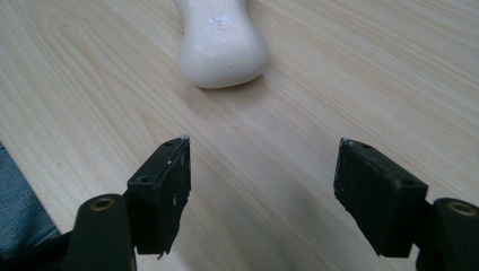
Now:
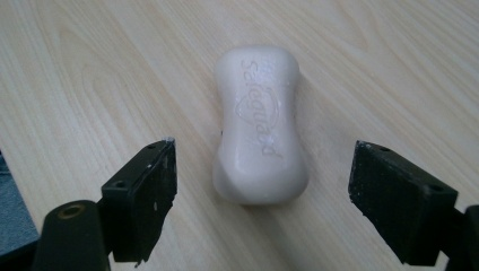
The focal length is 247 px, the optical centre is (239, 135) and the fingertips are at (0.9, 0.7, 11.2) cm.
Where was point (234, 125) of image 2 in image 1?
[191, 16]
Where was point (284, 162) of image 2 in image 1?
[239, 31]
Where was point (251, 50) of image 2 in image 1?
out of view
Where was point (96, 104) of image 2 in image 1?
[65, 44]
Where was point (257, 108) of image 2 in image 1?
out of view
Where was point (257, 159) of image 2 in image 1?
[214, 32]
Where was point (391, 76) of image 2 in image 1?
out of view
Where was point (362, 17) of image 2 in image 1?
out of view
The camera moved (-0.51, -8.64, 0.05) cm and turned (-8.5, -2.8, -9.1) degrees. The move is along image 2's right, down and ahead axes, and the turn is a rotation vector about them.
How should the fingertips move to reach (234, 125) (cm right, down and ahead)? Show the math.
Same point in image 1: (191, 16)
Lens distortion: small
Corrected for the turn = (191, 16) rotated by (8.5, 2.8, 9.1) degrees = (224, -38)
Parallax in y = -38 - 125 = -163 px
Pixels from centre = -38 - 135 = -173 px
Depth = (focal length * move down - pixels from centre * move ahead) / parallax = (247 * (-8.64) - (-173) * 0.05) / (-163) = (-2134.08 - (-8.65)) / (-163) = -2125.43 / (-163) = 13.0 cm
Right of the camera = (x - centre x) * depth / focal length = (234 - 239) * 13.0 / 247 = -0.3 cm
Down from the camera = (y - centre y) * depth / focal length = (125 - 135) * 13.0 / 247 = -0.5 cm
Offset = (right, down, depth) - fingertips = (-0.3, -0.5, 13.0) - (0.9, 0.7, 11.2) = (-1.2, -1.2, 1.8) cm
Would closing now pinch that exact spot? no
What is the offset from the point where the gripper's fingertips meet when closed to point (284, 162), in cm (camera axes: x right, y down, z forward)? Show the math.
Same point in image 1: (239, 31)
Lens distortion: small
Corrected for the turn = (239, 31) rotated by (8.5, 2.8, 9.1) degrees = (272, -13)
Parallax in y = -13 - 162 = -175 px
Pixels from centre = -13 - 135 = -148 px
Depth = (focal length * move down - pixels from centre * move ahead) / parallax = (247 * (-8.64) - (-148) * 0.05) / (-175) = (-2134.08 - (-7.4)) / (-175) = -2126.68 / (-175) = 12.2 cm
Right of the camera = (x - centre x) * depth / focal length = (284 - 239) * 12.2 / 247 = 2.2 cm
Down from the camera = (y - centre y) * depth / focal length = (162 - 135) * 12.2 / 247 = 1.3 cm
Offset = (right, down, depth) - fingertips = (2.2, 1.3, 12.2) - (0.9, 0.7, 11.2) = (1.3, 0.6, 1.0) cm
Would closing now pinch that exact spot? maybe
